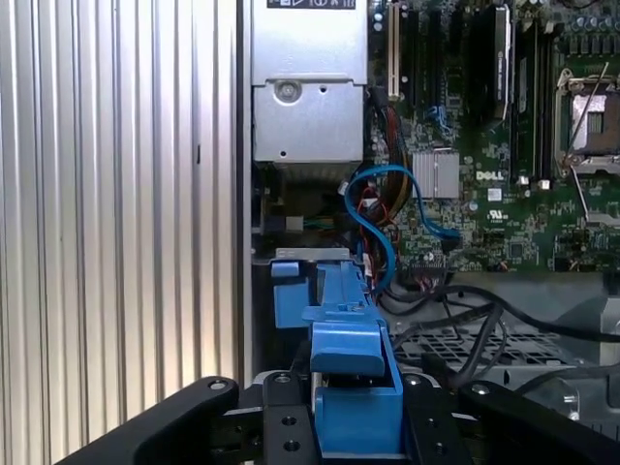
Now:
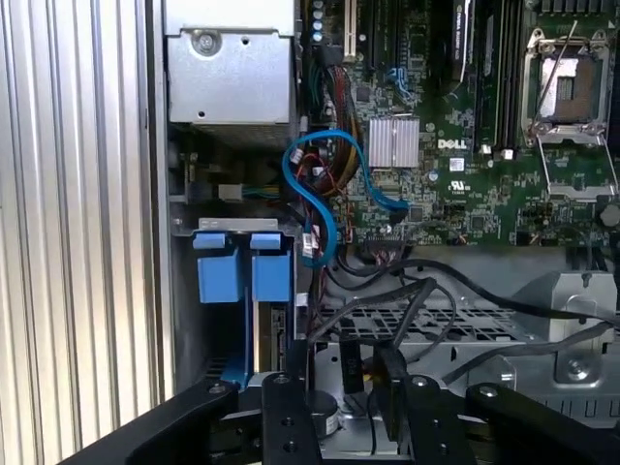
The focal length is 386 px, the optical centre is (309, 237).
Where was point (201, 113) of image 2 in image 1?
[283, 153]
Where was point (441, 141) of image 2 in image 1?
[479, 173]
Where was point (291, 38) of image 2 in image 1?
[363, 86]
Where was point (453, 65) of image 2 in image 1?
[496, 104]
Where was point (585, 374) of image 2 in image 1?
out of view
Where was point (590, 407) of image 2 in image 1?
out of view
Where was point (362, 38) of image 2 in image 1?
[404, 79]
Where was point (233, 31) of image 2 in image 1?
[313, 81]
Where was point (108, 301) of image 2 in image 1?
[159, 328]
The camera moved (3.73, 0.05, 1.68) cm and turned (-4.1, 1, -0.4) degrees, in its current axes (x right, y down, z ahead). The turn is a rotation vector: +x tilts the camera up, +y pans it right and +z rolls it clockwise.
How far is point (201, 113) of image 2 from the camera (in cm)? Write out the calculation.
In image 1: (283, 153)
Lens distortion: small
Corrected for the turn = (283, 153) rotated by (4.1, -1, 0.4) degrees = (276, 123)
Shift in x = 276 - 201 = 75 px
Pixels from centre = 276 - 309 = -33 px
Depth = (focal length * move right - pixels from centre * move ahead) / shift = (386 * 3.73 - (-33) * 1.68) / 75 = (1439.78 - (-55.44)) / 75 = 1495.22 / 75 = 19.9 cm
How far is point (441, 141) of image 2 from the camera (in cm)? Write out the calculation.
In image 1: (479, 173)
Lens distortion: small
Corrected for the turn = (479, 173) rotated by (4.1, -1, 0.4) degrees = (474, 146)
Shift in x = 474 - 441 = 33 px
Pixels from centre = 474 - 309 = 165 px
Depth = (focal length * move right - pixels from centre * move ahead) / shift = (386 * 3.73 - 165 * 1.68) / 33 = (1439.78 - 277.2) / 33 = 1162.58 / 33 = 35.2 cm
